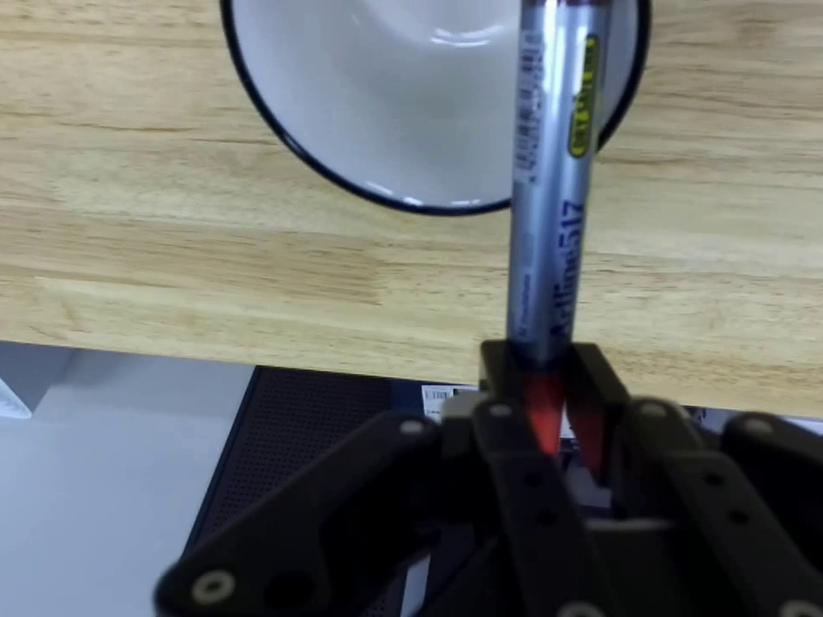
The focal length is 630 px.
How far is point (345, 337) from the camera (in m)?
0.38
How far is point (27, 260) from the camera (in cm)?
36.3
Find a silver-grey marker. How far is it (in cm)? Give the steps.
Position in the image: (555, 116)
Endpoints: (513, 181), (589, 185)
Apparent size = √((589 − 513)² + (185 − 181)²) = 76 px
Actual size ≈ 1.6 cm
Distance from the camera = focal length × actual size / apparent size = 630 × 1.6 / 76 = 13.3 cm
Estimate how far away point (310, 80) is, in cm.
16.9
